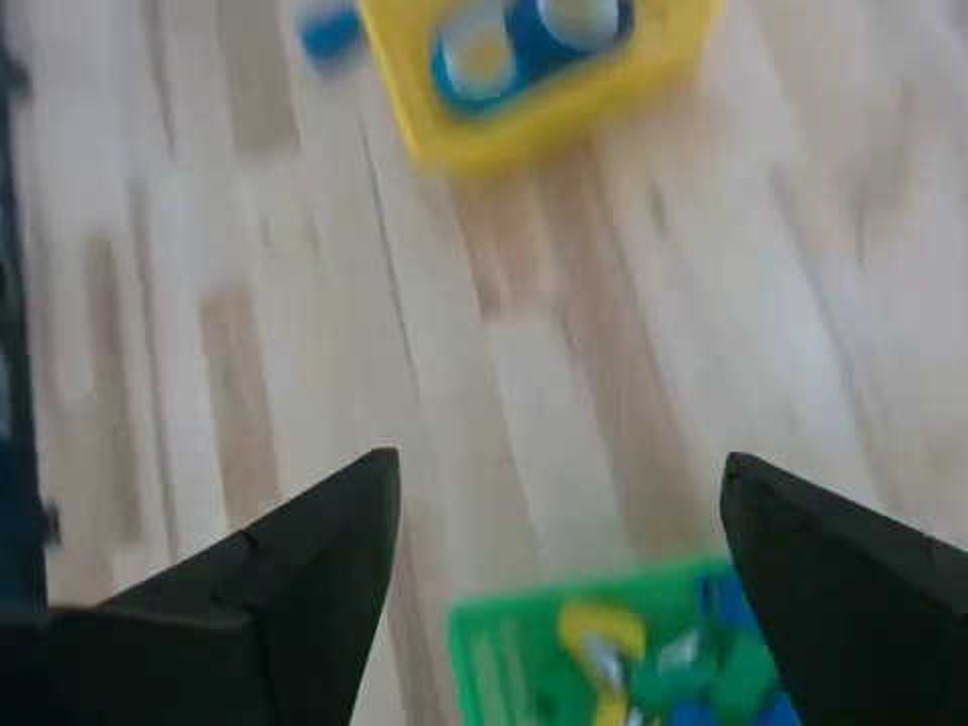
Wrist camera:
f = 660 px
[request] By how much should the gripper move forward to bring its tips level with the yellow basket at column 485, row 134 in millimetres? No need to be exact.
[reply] roughly 226 millimeters
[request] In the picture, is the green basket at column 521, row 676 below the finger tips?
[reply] yes
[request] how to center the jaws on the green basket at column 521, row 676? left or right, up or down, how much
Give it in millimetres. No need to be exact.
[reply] 1 millimeter left, 184 millimeters down
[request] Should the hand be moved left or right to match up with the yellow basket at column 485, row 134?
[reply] left
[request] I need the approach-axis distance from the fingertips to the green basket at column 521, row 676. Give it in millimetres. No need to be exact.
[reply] roughly 135 millimeters
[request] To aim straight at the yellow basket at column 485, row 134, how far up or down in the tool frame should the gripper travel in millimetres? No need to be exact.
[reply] 50 millimeters up
